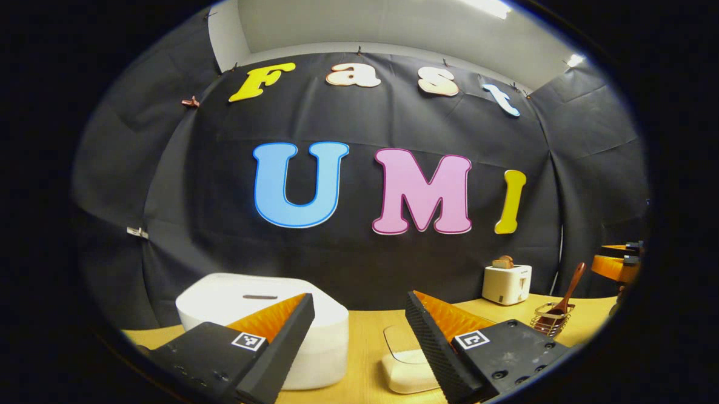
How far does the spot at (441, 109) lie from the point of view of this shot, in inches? Approximately 26.0 inches.
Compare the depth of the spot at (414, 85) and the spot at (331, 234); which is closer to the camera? The spot at (331, 234).
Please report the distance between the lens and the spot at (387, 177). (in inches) Approximately 23.4 inches.
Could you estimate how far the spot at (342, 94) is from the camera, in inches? Approximately 26.4 inches.
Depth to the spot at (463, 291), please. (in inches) Approximately 23.4 inches.
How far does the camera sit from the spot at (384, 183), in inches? Approximately 23.5 inches.
